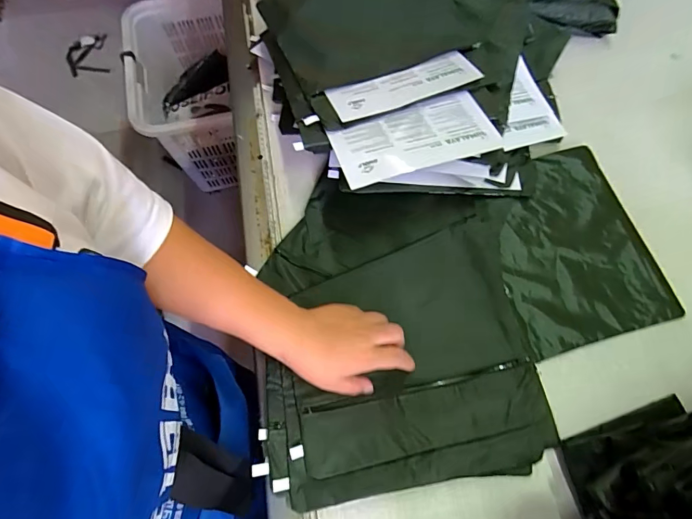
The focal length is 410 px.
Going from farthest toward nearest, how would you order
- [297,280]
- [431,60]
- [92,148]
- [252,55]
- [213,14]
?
[213,14] → [252,55] → [431,60] → [297,280] → [92,148]

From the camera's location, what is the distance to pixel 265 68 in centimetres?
65.6

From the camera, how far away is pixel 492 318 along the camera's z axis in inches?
18.83

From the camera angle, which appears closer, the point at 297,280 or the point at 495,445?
the point at 495,445

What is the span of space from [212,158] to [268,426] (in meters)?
1.126

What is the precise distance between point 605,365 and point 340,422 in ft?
1.040

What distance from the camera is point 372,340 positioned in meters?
0.421

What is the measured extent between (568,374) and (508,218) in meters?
0.215

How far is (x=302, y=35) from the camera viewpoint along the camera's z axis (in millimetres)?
606

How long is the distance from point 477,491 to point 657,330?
0.296 m

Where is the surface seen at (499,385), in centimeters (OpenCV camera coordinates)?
(17.1, 14.0, 43.4)

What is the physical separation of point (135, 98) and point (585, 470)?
1471 millimetres

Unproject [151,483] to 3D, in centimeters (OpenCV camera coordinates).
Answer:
(-11.0, 12.9, 23.7)

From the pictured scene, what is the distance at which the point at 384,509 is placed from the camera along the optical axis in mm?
407

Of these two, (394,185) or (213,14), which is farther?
(213,14)

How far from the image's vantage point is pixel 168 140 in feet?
4.237

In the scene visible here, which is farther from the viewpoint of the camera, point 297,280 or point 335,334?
point 297,280

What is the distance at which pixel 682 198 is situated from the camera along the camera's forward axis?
1.779 ft

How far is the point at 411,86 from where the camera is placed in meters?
0.572

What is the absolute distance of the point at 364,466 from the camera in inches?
16.38

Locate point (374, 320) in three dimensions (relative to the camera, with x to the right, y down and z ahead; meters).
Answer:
(0.033, 0.067, 0.438)

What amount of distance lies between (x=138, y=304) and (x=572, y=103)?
666 millimetres

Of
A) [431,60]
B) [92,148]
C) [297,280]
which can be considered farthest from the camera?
[431,60]
